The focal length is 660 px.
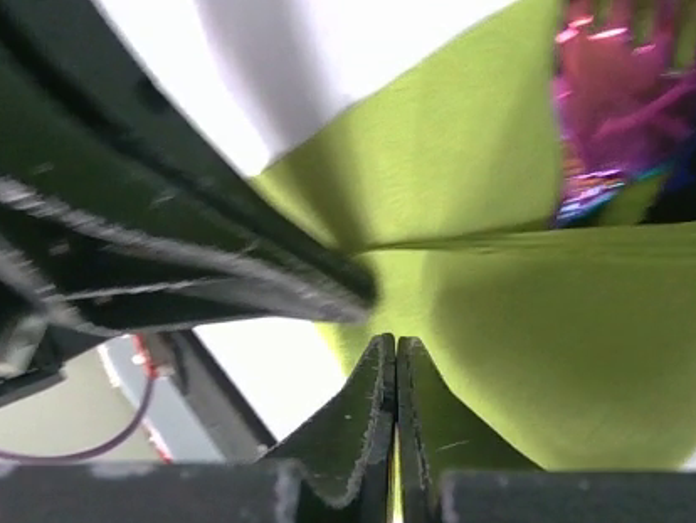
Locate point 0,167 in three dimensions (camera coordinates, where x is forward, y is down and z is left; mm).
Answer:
(123, -17, 62)

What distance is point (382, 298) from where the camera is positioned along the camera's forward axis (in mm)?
184

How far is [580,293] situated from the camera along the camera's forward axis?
0.367 feet

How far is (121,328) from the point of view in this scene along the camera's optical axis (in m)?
0.18

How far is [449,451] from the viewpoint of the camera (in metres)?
0.08

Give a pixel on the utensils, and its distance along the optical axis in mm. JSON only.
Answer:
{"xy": [622, 118], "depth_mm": 95}

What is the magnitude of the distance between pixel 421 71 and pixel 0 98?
7.8cm

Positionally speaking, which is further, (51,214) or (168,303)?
(168,303)

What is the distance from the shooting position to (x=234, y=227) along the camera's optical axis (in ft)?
0.52

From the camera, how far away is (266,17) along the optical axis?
0.587 ft

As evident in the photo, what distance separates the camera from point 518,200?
0.407ft

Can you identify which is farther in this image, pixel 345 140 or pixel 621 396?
pixel 345 140

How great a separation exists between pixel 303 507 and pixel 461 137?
10.2 cm

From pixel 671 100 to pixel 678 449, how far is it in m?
0.06

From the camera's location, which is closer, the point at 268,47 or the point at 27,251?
the point at 27,251

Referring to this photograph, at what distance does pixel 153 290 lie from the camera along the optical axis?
18.8cm

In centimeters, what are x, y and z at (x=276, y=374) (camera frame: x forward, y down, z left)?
(33.0, 5.6, 3.5)

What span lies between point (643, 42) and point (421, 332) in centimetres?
9.8
